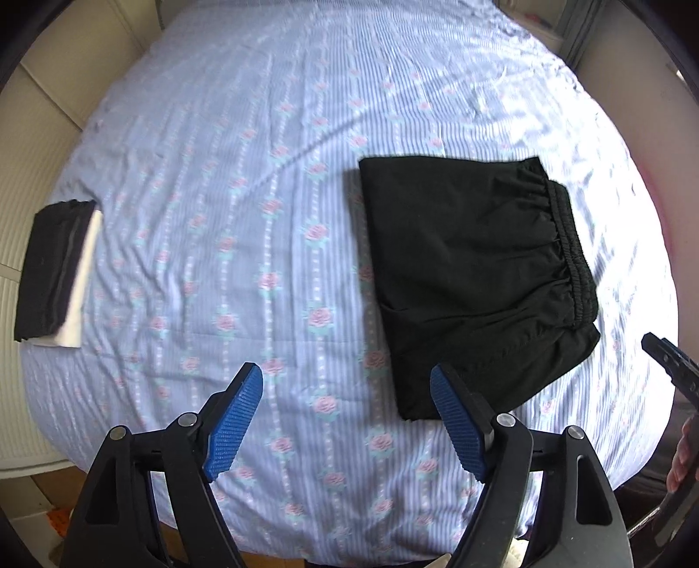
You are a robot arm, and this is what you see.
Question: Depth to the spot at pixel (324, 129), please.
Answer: 30.6 cm.

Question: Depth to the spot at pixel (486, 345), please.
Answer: 22.6 cm.

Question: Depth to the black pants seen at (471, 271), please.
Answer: 24.5 cm.

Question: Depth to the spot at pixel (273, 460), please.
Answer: 24.1 cm.

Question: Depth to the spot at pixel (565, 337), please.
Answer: 23.3 cm.

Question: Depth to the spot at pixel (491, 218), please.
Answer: 25.2 cm.

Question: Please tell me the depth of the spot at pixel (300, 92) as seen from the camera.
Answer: It's about 32.3 cm away.

